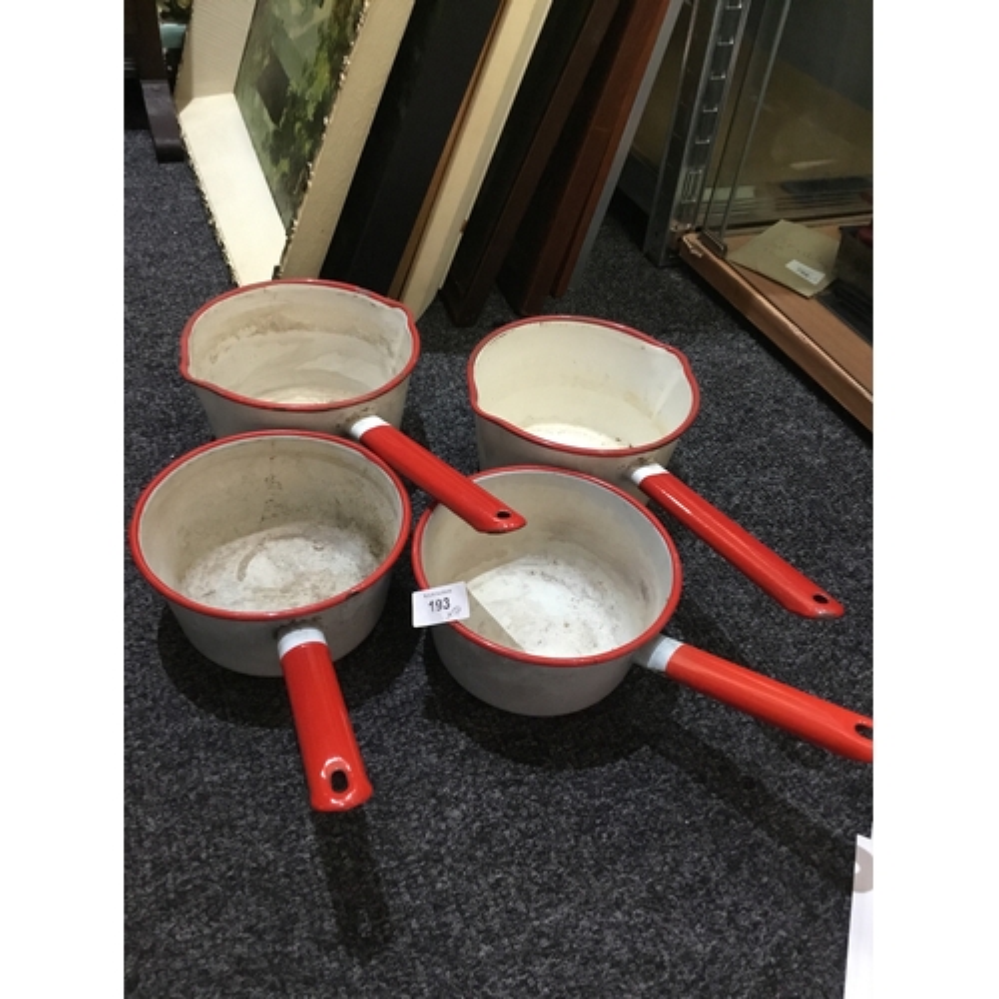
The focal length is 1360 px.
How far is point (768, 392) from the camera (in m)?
1.20
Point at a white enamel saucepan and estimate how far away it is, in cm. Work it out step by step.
Pixel: (588, 610)
Edges: (416, 526), (872, 746)
Apparent size = sqrt((872 - 416)**2 + (746 - 526)**2) = 506 px
Physical size ~ 35.0 cm
Depth = focal length * physical size / apparent size = 1360 * 35.0 / 506 = 94.1 cm
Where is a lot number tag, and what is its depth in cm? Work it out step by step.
Pixel: (440, 604)
Edges: (414, 614), (466, 596)
Apparent size = sqrt((466 - 414)**2 + (614 - 596)**2) = 55 px
Physical size ~ 3.4 cm
Depth = focal length * physical size / apparent size = 1360 * 3.4 / 55 = 84.1 cm
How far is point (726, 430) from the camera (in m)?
1.15
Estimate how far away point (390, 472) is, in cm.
91.4
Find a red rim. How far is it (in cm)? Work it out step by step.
Pixel: (284, 610)
Edges: (128, 544), (410, 516)
Apparent size = sqrt((410 - 128)**2 + (544 - 516)**2) = 283 px
Physical size ~ 17.2 cm
Depth = focal length * physical size / apparent size = 1360 * 17.2 / 283 = 82.7 cm
